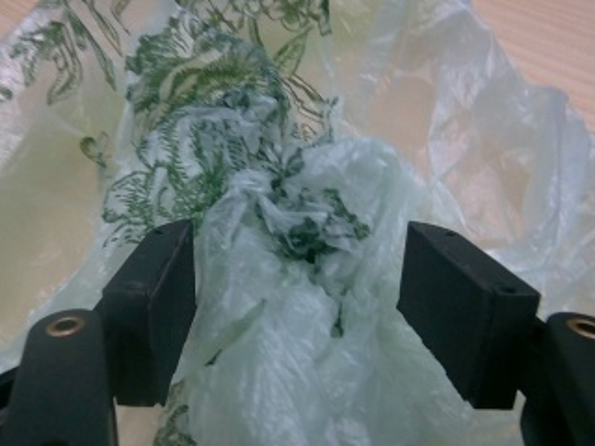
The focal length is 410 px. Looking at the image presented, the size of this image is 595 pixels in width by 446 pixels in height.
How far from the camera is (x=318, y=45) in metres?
0.182

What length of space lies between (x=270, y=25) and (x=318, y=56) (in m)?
0.026

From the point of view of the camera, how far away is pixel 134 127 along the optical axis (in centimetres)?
14.5

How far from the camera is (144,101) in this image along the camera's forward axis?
14.5 centimetres

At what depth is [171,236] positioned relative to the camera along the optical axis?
0.283ft

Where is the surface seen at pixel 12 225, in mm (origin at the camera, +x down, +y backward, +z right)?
(1, -116, -87)

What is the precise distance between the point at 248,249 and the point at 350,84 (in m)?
0.117

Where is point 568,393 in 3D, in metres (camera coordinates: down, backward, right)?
(0.023, -0.057, 0.036)

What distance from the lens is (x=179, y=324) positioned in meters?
0.081

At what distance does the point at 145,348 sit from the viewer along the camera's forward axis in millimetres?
67

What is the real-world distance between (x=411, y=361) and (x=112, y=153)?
0.394 ft

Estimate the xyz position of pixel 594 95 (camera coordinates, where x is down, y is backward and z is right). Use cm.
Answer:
(-6.8, -22.8, 15.8)

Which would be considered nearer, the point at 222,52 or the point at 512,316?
the point at 512,316

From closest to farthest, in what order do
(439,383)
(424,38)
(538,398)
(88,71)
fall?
(538,398) → (439,383) → (88,71) → (424,38)

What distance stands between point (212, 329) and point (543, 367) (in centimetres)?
6.2

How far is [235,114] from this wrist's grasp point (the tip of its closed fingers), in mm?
58

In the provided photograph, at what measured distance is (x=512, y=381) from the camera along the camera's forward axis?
0.074 m

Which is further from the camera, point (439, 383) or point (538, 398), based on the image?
point (439, 383)

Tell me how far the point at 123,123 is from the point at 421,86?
122 millimetres

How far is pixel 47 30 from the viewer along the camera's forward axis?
0.422 ft

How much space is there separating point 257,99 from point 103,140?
5.7cm

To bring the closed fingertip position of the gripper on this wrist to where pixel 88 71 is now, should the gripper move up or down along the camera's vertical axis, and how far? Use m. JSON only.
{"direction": "up", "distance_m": 0.060}

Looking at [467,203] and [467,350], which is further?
[467,203]

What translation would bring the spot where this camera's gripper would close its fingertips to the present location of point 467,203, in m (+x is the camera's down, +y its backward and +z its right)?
(-0.014, -0.057, 0.069)

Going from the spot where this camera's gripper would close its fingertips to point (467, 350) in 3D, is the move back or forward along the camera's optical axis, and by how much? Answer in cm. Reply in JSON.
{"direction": "back", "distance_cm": 3.7}

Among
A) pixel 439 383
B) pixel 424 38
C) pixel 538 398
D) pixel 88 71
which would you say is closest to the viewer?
pixel 538 398

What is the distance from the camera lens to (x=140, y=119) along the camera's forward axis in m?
0.145
